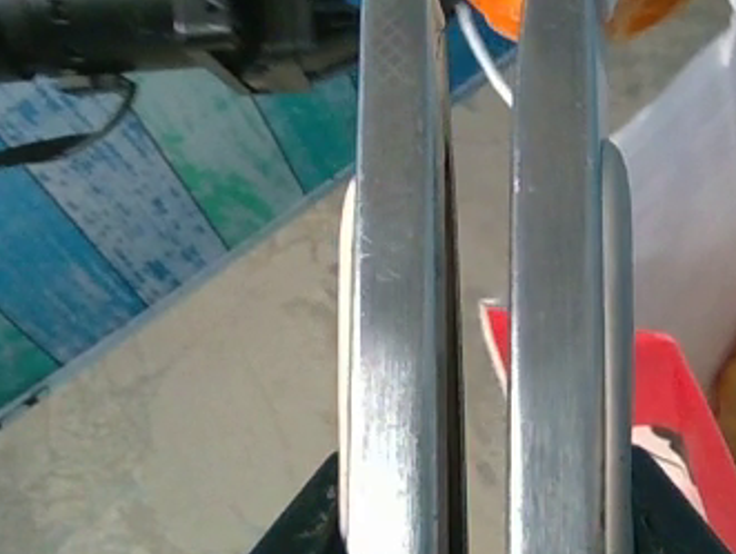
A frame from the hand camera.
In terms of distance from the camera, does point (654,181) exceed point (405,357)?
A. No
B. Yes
B
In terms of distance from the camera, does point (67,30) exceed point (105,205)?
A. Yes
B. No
B
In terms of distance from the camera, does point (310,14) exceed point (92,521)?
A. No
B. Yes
A
